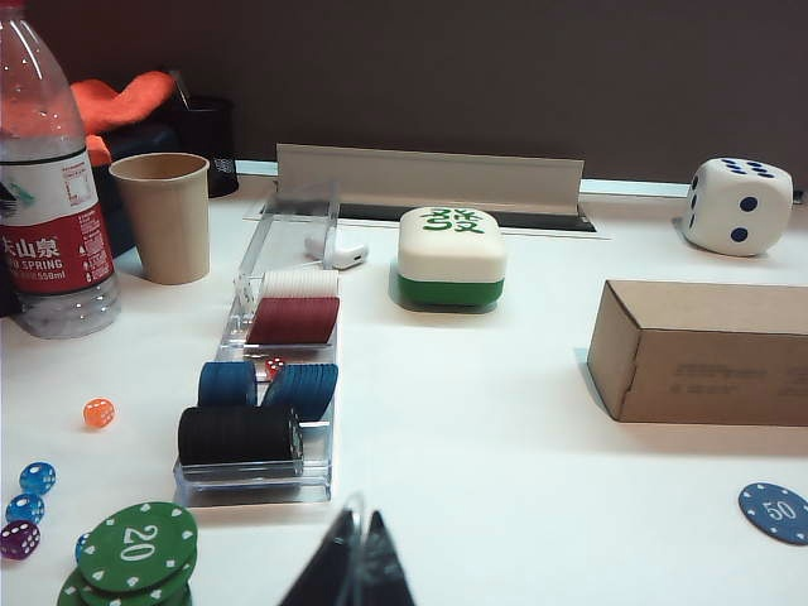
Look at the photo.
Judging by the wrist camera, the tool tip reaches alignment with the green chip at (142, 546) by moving down.
